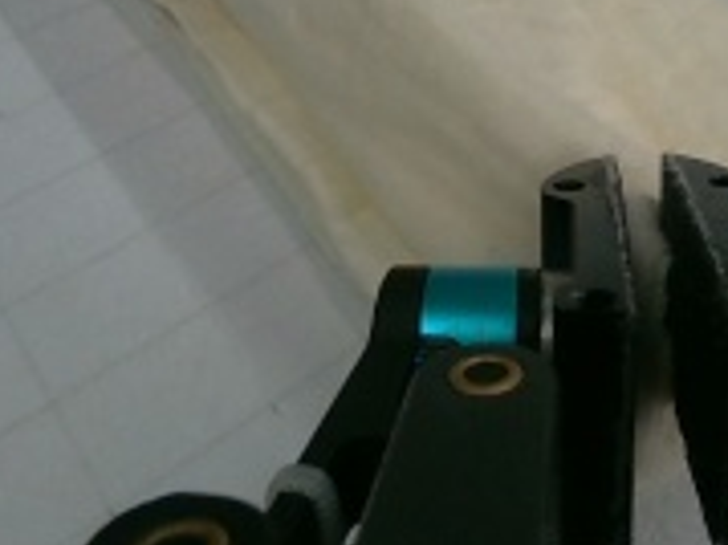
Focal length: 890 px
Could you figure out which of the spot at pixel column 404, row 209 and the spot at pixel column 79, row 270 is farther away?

The spot at pixel column 79, row 270.

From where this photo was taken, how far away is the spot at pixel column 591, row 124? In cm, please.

About 10.7cm.

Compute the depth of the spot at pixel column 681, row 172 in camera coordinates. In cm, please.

About 9.3cm.

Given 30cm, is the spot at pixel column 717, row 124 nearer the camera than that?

Yes.

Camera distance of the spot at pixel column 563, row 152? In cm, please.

About 10.7cm.

